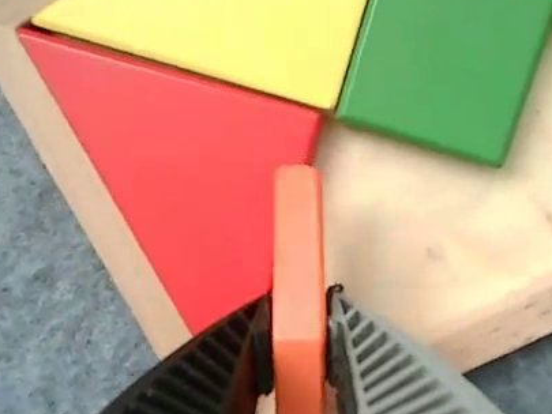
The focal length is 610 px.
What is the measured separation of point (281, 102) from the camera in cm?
12.8

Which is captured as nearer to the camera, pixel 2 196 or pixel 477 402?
pixel 477 402

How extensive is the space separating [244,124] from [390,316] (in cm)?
5.3

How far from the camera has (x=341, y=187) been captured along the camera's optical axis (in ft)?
0.44

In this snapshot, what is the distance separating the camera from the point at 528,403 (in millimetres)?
135

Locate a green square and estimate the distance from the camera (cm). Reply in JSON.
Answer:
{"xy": [451, 53], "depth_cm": 12.0}

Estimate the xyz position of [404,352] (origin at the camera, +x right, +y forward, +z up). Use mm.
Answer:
(22, 103, -25)

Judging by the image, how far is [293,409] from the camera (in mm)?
113

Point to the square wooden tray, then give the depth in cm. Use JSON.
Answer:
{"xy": [492, 230], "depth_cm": 13.1}

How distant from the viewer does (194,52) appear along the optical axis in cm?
13.0

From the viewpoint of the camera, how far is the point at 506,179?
0.13m

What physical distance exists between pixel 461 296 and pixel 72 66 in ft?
0.32

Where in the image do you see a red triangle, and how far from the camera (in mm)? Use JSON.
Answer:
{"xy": [192, 176], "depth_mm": 133}

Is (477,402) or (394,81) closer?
(477,402)

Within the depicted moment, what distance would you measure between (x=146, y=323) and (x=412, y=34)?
84 millimetres

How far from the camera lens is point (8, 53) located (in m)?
0.14

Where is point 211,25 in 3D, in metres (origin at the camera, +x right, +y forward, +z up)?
(-0.013, 0.128, 0.037)

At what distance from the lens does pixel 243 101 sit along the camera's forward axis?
0.13 meters

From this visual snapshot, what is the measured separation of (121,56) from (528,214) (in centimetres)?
9.3
